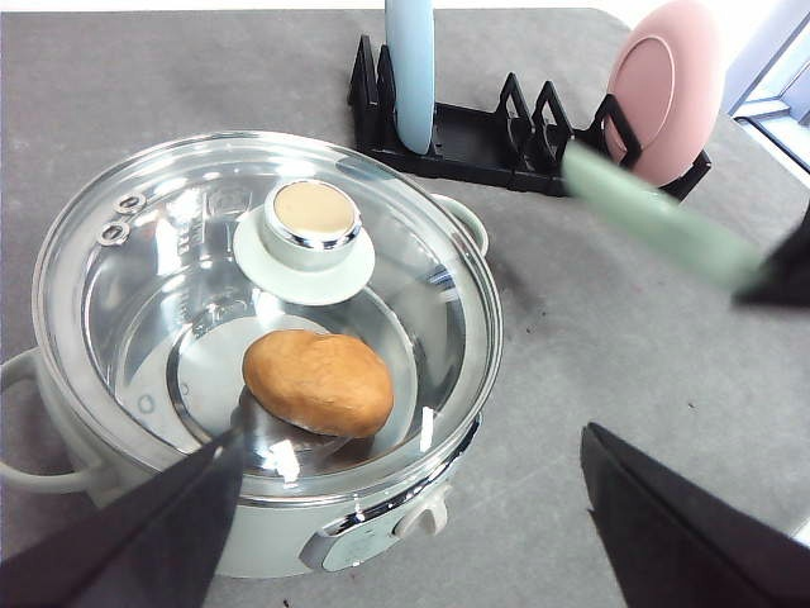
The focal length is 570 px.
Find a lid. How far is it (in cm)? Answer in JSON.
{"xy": [149, 313], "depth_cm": 35.1}
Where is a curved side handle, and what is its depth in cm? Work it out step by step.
Location: (462, 214)
Edge pixels: (444, 195), (487, 244)
Apparent size = sqrt((487 - 444)**2 + (244 - 195)**2) = 65 px
True size ~ 4.9 cm
Distance from the camera = focal length * true size / apparent size = 570 * 4.9 / 65 = 43.0 cm
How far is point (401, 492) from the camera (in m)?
0.277
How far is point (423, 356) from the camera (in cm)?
42.0
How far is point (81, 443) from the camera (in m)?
0.252
